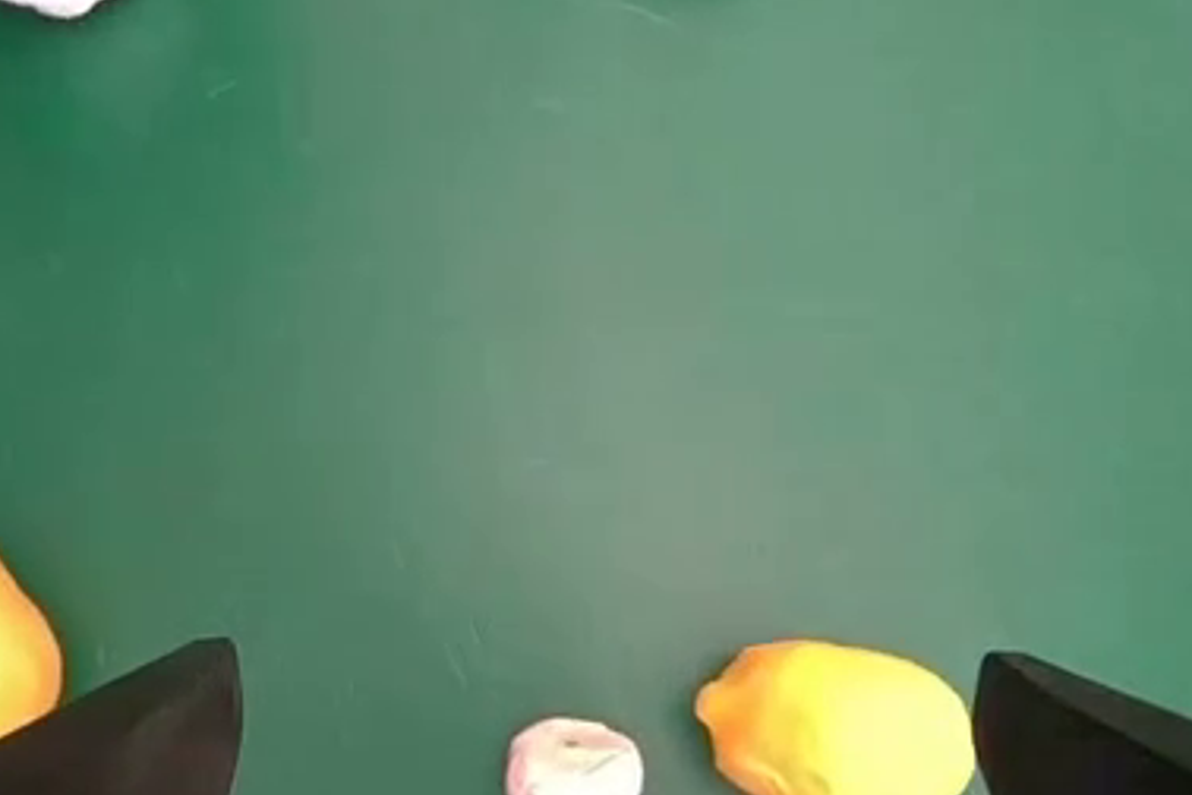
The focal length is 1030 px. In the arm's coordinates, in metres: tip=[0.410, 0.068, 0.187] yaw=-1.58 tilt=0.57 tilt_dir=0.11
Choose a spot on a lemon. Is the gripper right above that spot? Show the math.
Lemon: pixel (840, 724)
Where the gripper would land: (605, 713)
Offset right in the picture ≈ 0.056 m
Offset up in the picture ≈ -0.003 m
Picture right, in the arm's axes = (cos(yaw), sin(yaw)) = (cos(-1.58), sin(-1.58)) = (-0.009, -1.000)
Picture up, in the arm's axes = (-sin(yaw), cos(yaw)) = (1.000, -0.009)
Move = offset right · picture right + offset up · picture up = 0.056 · (-0.009, -1.000) + (-0.003) · (1.000, -0.009) = (-0.004, -0.056) m
New position = tip + move = (0.410, 0.068) + (-0.004, -0.056) = (0.406, 0.012) m
Distance to move = √((-0.004)² + (-0.056)²) = 0.056 m
Lined up (within 0.02 m)? 0.056 ≥ 0.02, so no
